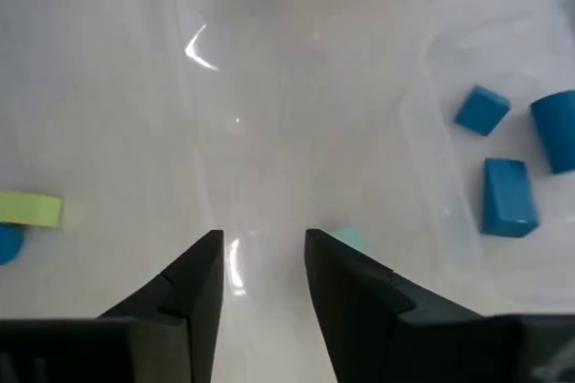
- the darker blue block seen at (483, 111) aperture needed (millimetres): 32
- estimated depth of the darker blue block seen at (483, 111) (millimetres): 293
- depth reading for the yellow-green block seen at (30, 209) (millimetres): 334
